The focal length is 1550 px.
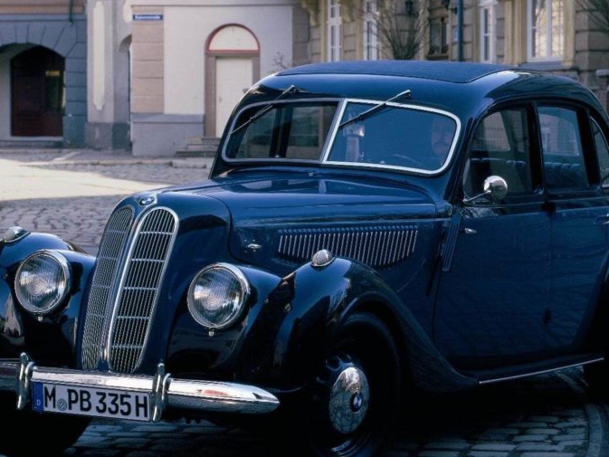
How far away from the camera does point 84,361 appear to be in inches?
249

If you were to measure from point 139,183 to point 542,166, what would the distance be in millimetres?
21838

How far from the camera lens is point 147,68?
43729 mm

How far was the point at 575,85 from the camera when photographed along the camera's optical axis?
8416 mm

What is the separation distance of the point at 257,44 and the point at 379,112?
36782mm

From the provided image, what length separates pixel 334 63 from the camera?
26.7 feet

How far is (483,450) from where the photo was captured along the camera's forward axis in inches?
277

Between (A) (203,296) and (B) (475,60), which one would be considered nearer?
(A) (203,296)

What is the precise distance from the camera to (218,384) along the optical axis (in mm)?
5846

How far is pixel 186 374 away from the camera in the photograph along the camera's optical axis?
6058 mm

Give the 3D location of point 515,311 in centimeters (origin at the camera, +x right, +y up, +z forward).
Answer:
(102, -40, 754)

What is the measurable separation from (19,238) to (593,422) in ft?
9.67

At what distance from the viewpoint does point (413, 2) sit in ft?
124

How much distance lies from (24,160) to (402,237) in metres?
35.1

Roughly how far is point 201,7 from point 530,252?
121 feet

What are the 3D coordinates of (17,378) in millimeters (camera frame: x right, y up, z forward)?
(-1155, -605, 6275)

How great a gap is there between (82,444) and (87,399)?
1.26 m

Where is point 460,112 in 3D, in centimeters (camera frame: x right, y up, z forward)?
(75, 56, 744)

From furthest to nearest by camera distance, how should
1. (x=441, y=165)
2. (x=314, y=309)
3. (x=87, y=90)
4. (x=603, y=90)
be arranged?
1. (x=87, y=90)
2. (x=603, y=90)
3. (x=441, y=165)
4. (x=314, y=309)

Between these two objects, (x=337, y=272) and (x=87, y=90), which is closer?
(x=337, y=272)

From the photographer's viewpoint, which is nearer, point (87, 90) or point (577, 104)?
point (577, 104)

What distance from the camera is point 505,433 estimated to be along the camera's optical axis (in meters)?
7.44

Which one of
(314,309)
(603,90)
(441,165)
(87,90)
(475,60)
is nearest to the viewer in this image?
(314,309)
